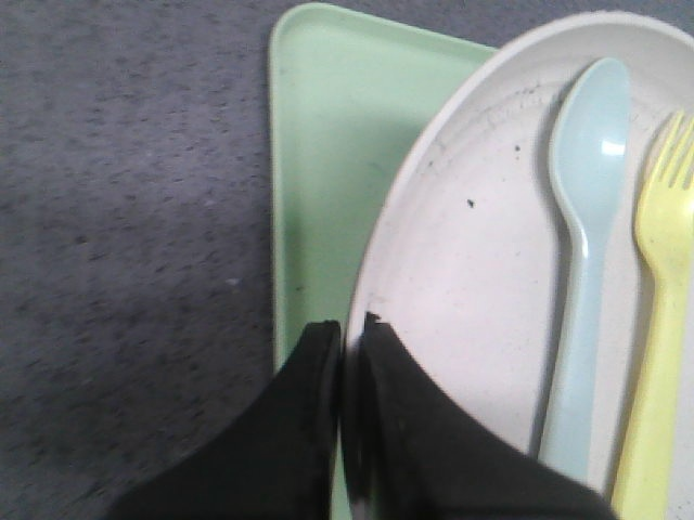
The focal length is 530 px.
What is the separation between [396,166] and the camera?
289mm

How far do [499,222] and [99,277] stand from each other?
150 millimetres

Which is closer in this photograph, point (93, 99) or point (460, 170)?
point (460, 170)

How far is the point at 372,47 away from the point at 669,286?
201 millimetres

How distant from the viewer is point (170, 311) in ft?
0.701

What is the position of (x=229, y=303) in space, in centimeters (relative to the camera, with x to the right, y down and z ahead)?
(-5.0, 2.9, 22.5)

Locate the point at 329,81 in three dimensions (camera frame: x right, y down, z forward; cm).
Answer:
(-1.0, -8.3, 28.6)

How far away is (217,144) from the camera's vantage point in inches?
9.71

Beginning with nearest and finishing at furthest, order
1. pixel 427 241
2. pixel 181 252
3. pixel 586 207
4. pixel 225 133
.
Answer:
pixel 427 241, pixel 586 207, pixel 181 252, pixel 225 133

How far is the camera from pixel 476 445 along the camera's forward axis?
7.1 centimetres

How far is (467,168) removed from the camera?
0.513 ft

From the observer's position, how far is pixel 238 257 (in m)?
0.234

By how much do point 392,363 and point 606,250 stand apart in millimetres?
117

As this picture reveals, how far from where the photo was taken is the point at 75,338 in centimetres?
19.6

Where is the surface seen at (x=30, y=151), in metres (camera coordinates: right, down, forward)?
(-0.124, -0.033, 0.209)

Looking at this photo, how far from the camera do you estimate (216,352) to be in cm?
21.7

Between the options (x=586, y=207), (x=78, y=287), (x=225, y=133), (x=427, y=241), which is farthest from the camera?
(x=225, y=133)

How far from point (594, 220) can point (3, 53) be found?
0.767 feet

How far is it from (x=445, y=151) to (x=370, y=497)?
0.304 feet

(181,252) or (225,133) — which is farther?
(225,133)

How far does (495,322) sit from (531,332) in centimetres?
1.5

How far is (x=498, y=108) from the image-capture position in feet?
0.513
